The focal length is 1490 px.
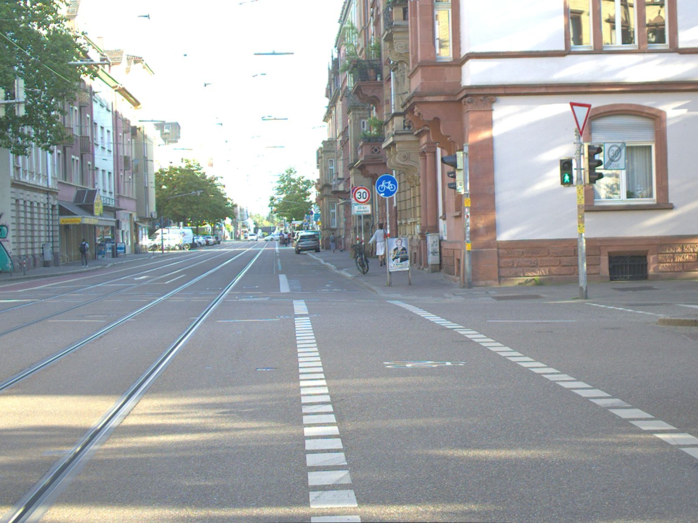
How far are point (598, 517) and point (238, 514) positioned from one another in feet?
6.29

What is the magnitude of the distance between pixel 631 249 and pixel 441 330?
16.4m

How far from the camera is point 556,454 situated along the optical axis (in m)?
9.78

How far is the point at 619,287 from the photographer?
3417 cm

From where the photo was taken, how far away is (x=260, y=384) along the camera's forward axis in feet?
47.7

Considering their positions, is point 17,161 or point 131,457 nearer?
point 131,457

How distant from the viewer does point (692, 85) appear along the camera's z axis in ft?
119

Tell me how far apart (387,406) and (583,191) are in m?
24.8

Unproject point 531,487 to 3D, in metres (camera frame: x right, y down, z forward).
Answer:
(1.05, 1.29, 8.57)

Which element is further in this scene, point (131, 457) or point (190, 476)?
point (131, 457)

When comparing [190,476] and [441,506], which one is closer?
[441,506]

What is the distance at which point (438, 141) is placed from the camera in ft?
161

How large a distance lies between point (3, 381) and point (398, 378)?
4402 millimetres

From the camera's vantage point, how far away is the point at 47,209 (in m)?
79.1

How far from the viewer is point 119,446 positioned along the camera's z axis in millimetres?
10696

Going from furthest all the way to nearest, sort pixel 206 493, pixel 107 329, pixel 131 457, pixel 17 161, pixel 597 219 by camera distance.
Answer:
pixel 17 161
pixel 597 219
pixel 107 329
pixel 131 457
pixel 206 493

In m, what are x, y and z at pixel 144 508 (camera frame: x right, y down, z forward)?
(-1.12, 1.34, 8.20)

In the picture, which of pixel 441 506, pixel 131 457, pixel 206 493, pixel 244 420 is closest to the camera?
pixel 441 506

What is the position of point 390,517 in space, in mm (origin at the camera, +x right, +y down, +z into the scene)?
(213, 1315, 7728)

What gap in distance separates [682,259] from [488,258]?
15.6 ft

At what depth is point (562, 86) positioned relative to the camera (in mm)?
36300

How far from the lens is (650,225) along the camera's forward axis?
120ft

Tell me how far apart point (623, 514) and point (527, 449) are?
2.13 metres
